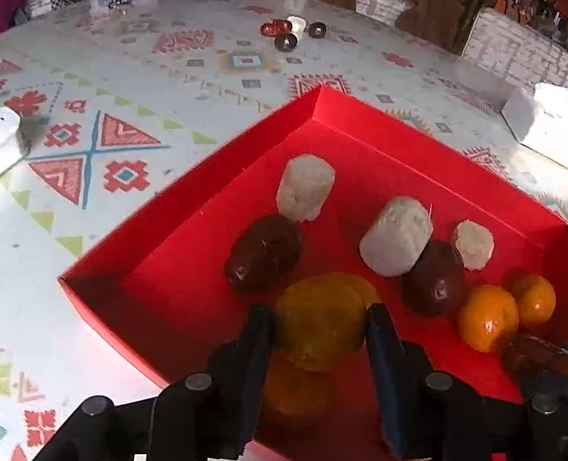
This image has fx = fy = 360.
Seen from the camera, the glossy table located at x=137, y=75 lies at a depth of 11.7 inches.
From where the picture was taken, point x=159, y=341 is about 5.7 inches away.
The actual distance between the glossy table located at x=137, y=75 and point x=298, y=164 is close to 8.5 inches.
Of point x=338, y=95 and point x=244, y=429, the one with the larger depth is point x=338, y=95.
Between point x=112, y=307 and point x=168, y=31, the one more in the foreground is point x=112, y=307.
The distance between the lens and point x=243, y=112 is 11.0 inches.
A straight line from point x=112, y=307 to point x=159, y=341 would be 1.1 inches long.
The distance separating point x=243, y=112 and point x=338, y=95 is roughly 3.1 inches.
